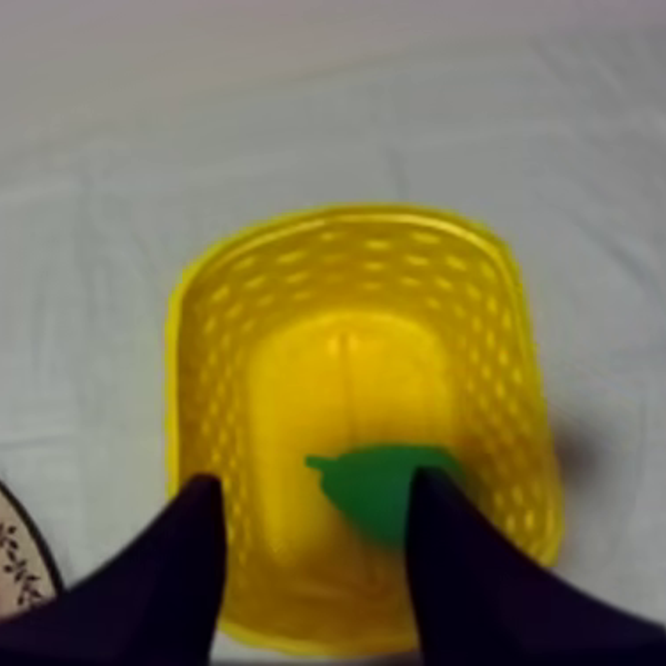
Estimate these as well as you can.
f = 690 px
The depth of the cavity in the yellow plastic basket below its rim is 10.0 centimeters.
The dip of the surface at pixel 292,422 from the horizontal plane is 4°.
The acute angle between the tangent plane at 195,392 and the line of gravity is 3°.
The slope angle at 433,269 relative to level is 79°.
